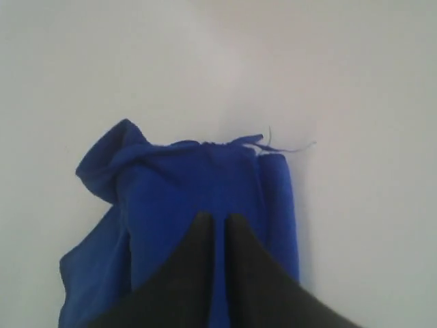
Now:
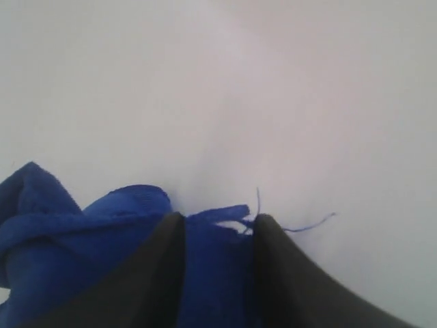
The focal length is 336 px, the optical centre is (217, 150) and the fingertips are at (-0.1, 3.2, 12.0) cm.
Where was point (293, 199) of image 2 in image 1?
[290, 134]
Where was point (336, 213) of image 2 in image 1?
[316, 140]
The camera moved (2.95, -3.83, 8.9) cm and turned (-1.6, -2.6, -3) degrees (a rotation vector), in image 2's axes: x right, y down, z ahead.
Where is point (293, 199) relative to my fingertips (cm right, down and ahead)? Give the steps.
In image 1: (290, 134)
Lens distortion: small
With the camera's turn undone = (290, 134) rotated by (1.6, 2.6, 3) degrees = (307, 129)
Disparity in y = 129 - 199 = -70 px
Pixels from centre = 129 - 150 = -21 px
Depth = (focal length × move down - pixels from centre × move ahead) / disparity = (336 × (-3.83) - (-21) × 8.9) / (-70) = (-1286.88 - (-186.9)) / (-70) = -1099.98 / (-70) = 15.7 cm
Right of the camera = (x - centre x) × depth / focal length = (293 - 217) × 15.7 / 336 = 3.6 cm
Down from the camera = (y - centre y) × depth / focal length = (199 - 150) × 15.7 / 336 = 2.3 cm
Offset = (right, down, depth) - fingertips = (3.6, 2.3, 15.7) - (-0.1, 3.2, 12.0) = (3.7, -0.9, 3.7) cm
Between the fingers? no
